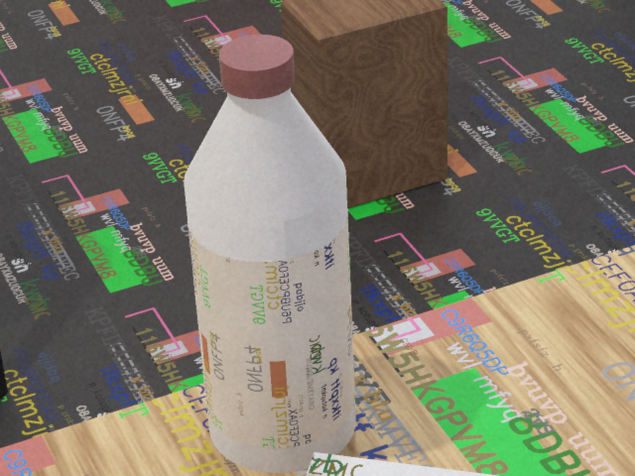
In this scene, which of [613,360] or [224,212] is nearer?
[224,212]

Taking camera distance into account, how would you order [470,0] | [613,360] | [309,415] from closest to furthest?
[309,415], [613,360], [470,0]

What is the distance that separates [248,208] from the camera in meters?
0.723

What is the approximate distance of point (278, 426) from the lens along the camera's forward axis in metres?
0.786

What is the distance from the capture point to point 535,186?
2122 mm

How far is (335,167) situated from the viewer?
0.742 meters

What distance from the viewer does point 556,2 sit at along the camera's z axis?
2502mm

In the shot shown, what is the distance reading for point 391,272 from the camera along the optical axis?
1.994 m

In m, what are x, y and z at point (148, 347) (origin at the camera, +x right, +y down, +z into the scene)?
(-0.181, 0.117, 1.901)

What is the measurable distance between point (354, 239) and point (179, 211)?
0.219m

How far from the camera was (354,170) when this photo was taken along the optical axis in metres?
2.071

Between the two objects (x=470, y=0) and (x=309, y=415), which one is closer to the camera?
(x=309, y=415)

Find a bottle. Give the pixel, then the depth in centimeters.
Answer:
(271, 269), 73.6 centimeters

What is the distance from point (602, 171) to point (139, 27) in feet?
2.368

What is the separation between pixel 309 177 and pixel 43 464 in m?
0.197

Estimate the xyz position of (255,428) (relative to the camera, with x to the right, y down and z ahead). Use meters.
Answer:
(-0.027, 0.085, 0.788)

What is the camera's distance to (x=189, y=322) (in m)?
1.934

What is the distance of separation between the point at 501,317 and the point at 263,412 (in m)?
0.161
